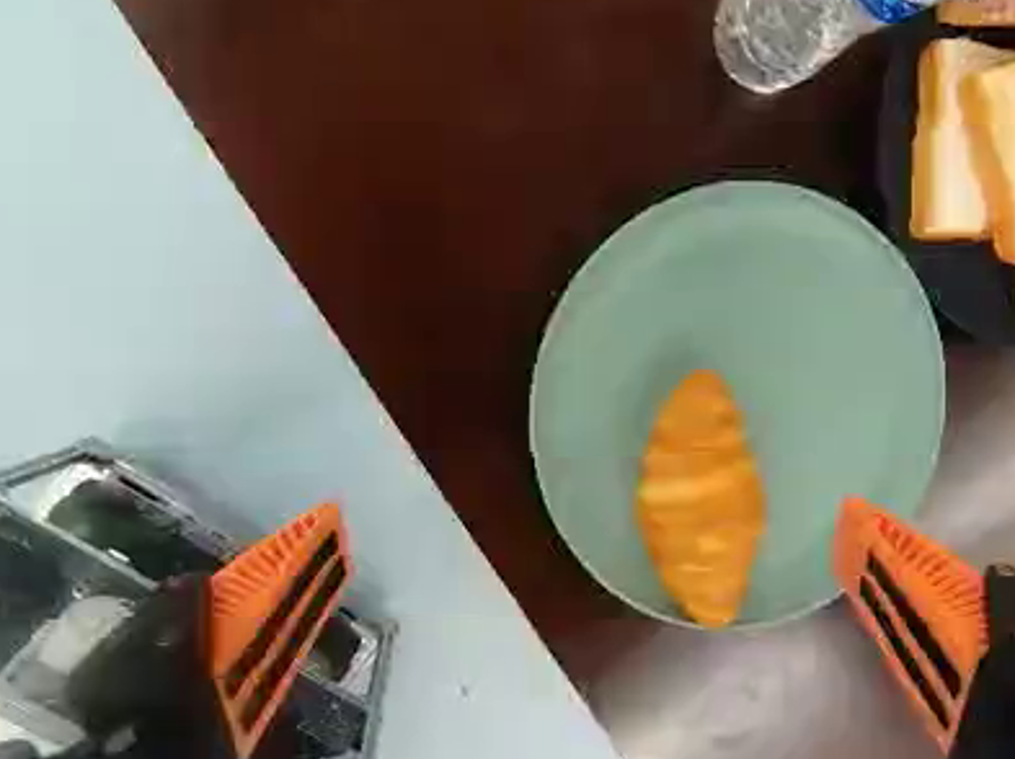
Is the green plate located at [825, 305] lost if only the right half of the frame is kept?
No.
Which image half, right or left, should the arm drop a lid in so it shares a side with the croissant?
Right.
